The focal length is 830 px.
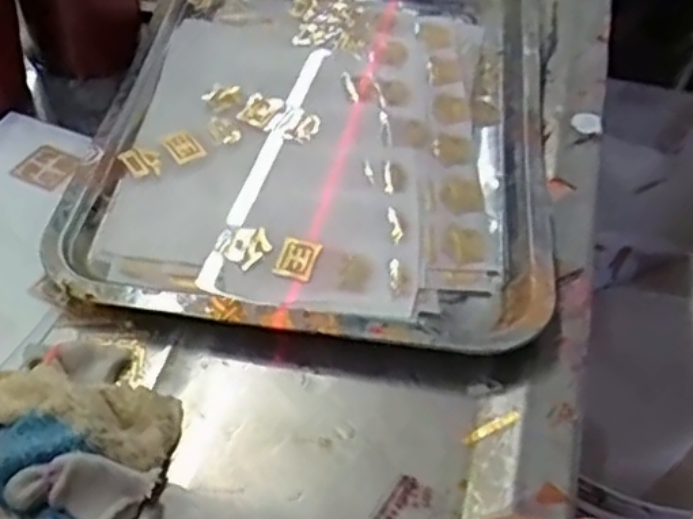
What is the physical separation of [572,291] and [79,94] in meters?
0.336

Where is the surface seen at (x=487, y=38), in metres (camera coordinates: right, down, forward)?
(0.094, -0.150, 0.580)

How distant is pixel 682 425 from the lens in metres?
0.887

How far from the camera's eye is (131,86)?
502 millimetres

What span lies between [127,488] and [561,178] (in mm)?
307

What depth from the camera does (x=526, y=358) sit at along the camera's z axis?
1.311ft

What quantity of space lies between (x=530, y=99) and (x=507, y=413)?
223 mm

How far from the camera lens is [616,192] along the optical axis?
142.6 cm

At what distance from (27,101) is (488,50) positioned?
30.7 cm

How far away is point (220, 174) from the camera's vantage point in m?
0.470

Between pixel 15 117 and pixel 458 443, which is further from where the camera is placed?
pixel 15 117

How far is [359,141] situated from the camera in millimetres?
498

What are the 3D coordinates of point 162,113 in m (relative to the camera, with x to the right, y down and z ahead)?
(-0.114, -0.090, 0.504)

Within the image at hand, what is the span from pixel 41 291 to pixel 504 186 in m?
0.255

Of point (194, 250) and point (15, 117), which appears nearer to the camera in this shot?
point (194, 250)

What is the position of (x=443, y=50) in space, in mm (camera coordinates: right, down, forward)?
(64, -141, 573)

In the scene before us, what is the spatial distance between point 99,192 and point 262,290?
0.112 metres

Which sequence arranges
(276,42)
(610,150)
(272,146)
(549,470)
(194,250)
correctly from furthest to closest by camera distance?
1. (610,150)
2. (276,42)
3. (272,146)
4. (194,250)
5. (549,470)

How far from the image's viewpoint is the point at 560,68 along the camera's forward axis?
22.66 inches

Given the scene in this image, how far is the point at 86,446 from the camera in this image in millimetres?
323

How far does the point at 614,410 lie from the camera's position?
0.903 m

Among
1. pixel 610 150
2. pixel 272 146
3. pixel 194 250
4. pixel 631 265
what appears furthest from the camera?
pixel 610 150

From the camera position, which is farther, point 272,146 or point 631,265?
point 631,265
